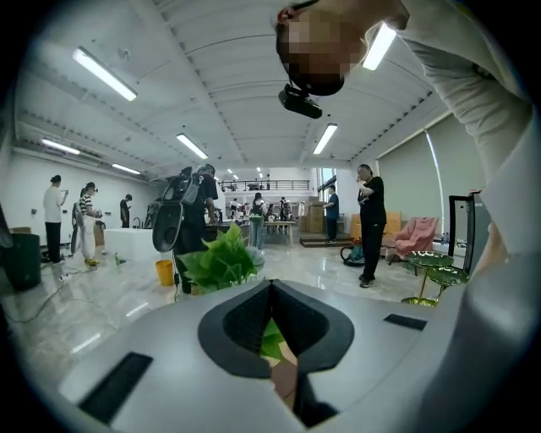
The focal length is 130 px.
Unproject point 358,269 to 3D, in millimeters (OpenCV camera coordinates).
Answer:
(1505, 858, 1801)

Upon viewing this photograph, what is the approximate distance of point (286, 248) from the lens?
3.540 m

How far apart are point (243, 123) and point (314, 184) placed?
11.742ft

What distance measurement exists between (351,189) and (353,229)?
55.69 inches

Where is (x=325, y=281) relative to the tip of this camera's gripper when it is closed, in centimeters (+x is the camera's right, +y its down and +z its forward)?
(76.7, 80.6, 144.5)

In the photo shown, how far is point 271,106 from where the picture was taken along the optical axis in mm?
1898

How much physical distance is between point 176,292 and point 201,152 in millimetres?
3141

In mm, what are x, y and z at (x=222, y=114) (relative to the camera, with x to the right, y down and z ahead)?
(-906, -2042, 2032)

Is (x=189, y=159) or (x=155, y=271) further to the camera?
(x=189, y=159)

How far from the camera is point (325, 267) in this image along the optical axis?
79.52 inches

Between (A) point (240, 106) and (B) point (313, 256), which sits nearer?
(A) point (240, 106)

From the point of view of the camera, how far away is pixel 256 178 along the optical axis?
549.7 cm

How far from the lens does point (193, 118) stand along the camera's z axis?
2.011 metres

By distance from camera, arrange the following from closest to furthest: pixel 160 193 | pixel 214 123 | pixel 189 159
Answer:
pixel 214 123, pixel 189 159, pixel 160 193

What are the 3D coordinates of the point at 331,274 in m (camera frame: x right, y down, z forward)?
(0.957, 0.857, 1.741)

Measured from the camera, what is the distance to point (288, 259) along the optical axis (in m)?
2.559

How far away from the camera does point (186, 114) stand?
6.044 ft

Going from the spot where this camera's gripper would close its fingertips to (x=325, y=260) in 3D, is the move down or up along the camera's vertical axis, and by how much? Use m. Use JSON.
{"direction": "down", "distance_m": 0.797}

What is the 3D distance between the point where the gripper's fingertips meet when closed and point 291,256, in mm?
2782

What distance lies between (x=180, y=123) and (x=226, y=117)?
3.447 feet

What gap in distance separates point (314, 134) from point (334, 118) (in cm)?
65.7

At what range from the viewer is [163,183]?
4.646 meters

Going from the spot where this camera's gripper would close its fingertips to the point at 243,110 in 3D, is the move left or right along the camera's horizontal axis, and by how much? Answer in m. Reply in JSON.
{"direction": "left", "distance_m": 0.481}

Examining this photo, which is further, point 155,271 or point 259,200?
point 259,200

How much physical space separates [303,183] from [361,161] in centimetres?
235.7

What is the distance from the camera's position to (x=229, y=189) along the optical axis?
5.266 meters

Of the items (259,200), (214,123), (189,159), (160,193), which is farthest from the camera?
(160,193)
